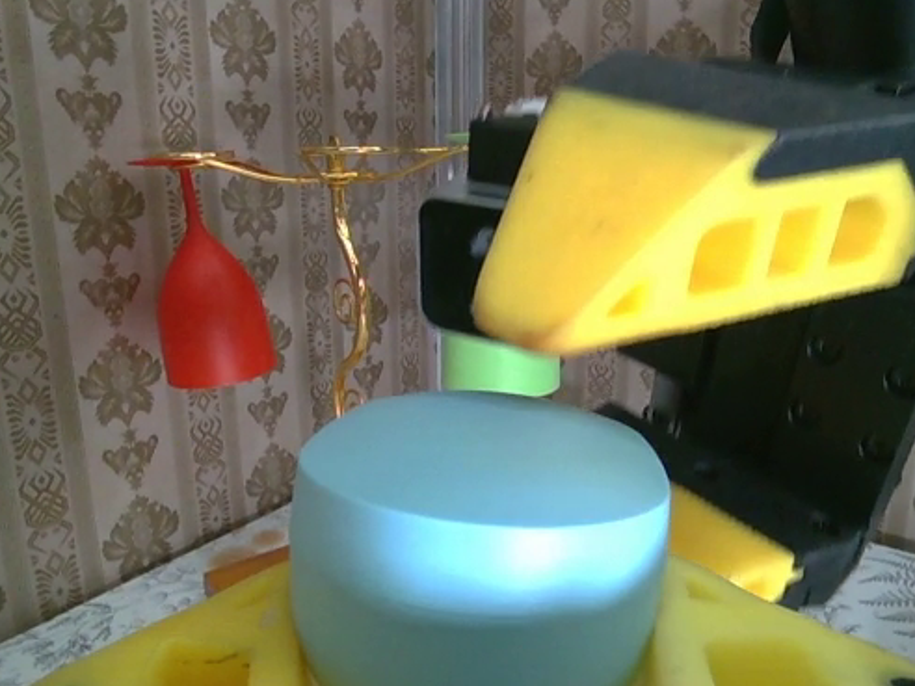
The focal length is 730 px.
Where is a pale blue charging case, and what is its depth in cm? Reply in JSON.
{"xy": [477, 532], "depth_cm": 6.0}
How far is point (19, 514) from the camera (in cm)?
51.8
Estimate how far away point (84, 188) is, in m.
0.528
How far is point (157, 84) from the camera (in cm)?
56.4
